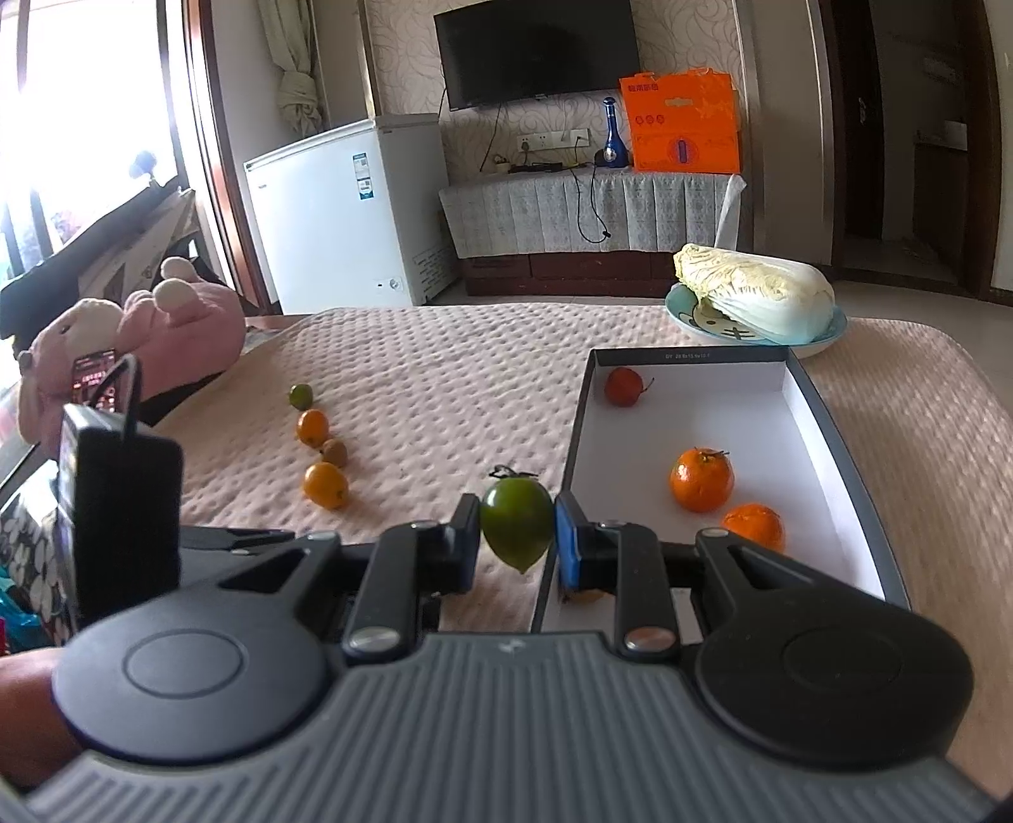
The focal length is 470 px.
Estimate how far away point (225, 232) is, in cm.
205.3
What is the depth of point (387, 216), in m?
1.760
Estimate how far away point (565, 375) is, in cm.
44.4
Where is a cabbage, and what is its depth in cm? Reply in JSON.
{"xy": [779, 298], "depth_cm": 38.8}
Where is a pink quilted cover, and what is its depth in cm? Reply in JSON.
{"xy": [430, 395], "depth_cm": 44.7}
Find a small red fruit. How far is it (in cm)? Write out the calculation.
Location: (624, 387)
Endpoints: (617, 405), (634, 371)
Size in pixels = √((634 - 617)² + (405 - 371)²) = 38 px
Real size ≈ 3.1 cm
Distance = focal length · real size / size in pixels = 470 · 3.1 / 38 = 38.3 cm
